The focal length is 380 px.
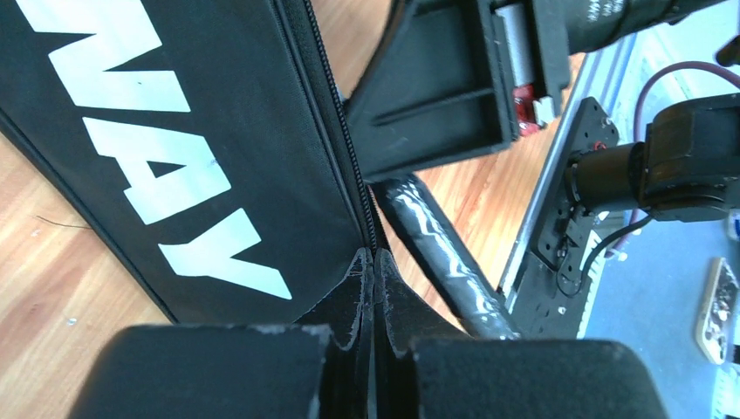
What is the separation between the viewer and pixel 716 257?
0.57 metres

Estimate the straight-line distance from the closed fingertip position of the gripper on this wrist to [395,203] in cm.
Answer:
2.9

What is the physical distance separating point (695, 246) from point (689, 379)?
18.4cm

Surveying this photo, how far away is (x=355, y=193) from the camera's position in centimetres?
13.9

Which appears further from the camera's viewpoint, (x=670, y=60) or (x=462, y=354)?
(x=670, y=60)

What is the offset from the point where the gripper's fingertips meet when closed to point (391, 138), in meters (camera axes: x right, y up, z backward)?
(0.007, 0.047, -0.001)

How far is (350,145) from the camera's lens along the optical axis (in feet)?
0.44

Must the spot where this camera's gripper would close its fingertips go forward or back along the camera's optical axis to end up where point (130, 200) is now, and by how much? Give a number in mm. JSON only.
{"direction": "forward", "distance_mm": 26}

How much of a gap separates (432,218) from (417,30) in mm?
77

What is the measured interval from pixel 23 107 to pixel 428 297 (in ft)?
0.84

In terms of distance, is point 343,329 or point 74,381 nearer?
point 343,329

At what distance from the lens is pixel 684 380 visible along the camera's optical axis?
49.1cm

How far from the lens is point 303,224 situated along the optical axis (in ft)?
0.49

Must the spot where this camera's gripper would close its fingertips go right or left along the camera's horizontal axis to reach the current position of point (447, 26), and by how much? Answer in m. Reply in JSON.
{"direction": "right", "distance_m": 0.027}

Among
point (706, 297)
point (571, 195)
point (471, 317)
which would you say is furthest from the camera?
point (706, 297)

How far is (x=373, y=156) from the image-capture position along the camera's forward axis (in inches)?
6.07

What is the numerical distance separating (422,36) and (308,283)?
10.7 centimetres

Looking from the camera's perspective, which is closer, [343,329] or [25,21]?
[343,329]

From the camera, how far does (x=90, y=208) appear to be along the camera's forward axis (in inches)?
7.08

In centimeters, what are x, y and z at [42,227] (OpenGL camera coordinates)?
(-15.7, -0.7, -17.5)

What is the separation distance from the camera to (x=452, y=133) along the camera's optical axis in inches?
5.95

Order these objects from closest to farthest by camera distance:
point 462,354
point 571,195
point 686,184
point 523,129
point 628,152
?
point 462,354
point 523,129
point 686,184
point 628,152
point 571,195

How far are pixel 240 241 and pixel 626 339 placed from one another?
0.45 m

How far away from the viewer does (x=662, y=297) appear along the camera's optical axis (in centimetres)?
47.8

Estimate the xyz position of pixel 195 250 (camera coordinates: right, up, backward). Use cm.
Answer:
(-8.5, -1.8, -17.5)

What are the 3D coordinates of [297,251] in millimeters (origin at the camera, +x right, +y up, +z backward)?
(-33, -16, -156)
